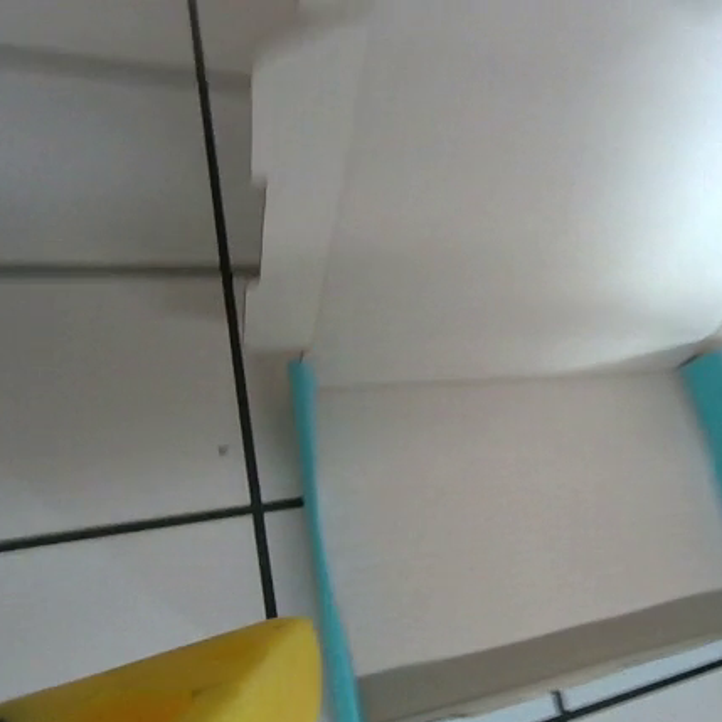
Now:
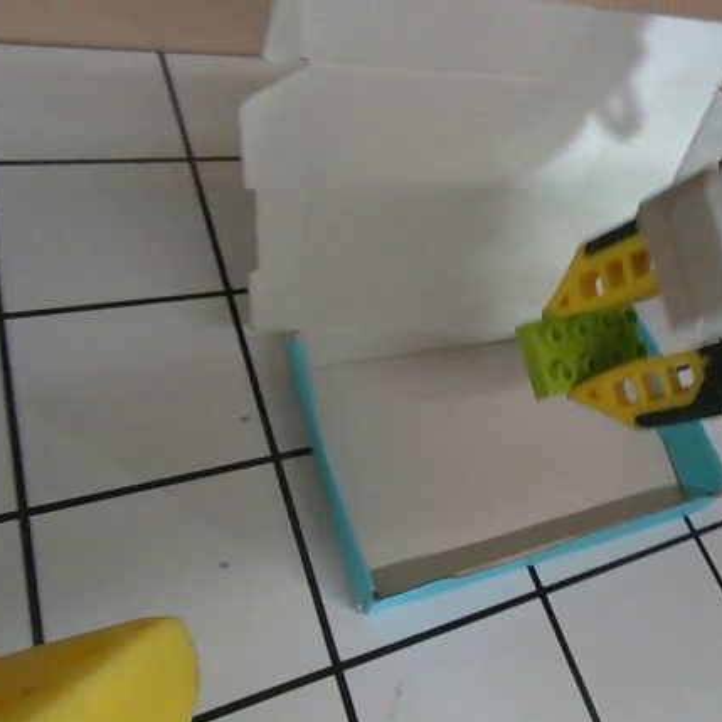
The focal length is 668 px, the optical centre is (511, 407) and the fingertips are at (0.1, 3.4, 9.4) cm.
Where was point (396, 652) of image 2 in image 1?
out of view
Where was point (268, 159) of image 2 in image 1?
[293, 140]
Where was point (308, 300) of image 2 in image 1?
[322, 315]
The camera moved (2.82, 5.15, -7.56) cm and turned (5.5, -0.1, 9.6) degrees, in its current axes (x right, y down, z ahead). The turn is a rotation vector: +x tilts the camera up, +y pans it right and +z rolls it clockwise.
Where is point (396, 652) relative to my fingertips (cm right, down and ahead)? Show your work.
Same point in image 1: out of view, so can't triangulate
Depth by eye ≈ 28.6 cm
Right of the camera = (x - centre x) * depth / focal length = (396 - 511) * 28.6 / 668 = -4.9 cm
Down from the camera = (y - centre y) * depth / focal length = (652 - 407) * 28.6 / 668 = 10.5 cm
Offset = (right, down, depth) - fingertips = (-4.9, 10.5, 28.6) - (0.1, 3.4, 9.4) = (-5.0, 7.1, 19.2) cm
Between the fingers? no
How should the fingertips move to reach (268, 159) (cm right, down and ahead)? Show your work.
Same point in image 1: (293, 140)
Lens distortion: small
With the camera's turn undone = (293, 140) rotated by (-5.5, 0.1, -9.6) degrees = (266, 250)
Parallax in y = 250 - 159 = 91 px
Pixels from centre = 250 - 407 = -157 px
Depth = (focal length * move down - pixels from centre * move ahead) / parallax = (668 * 5.15 - (-157) * (-7.56)) / 91 = (3440.2 - 1186.92) / 91 = 2253.28 / 91 = 24.8 cm
Right of the camera ≈ -9.1 cm
Down from the camera ≈ -9.3 cm
Offset = (right, down, depth) - fingertips = (-9.1, -9.3, 24.8) - (0.1, 3.4, 9.4) = (-9.2, -12.7, 15.4) cm
Between the fingers? no
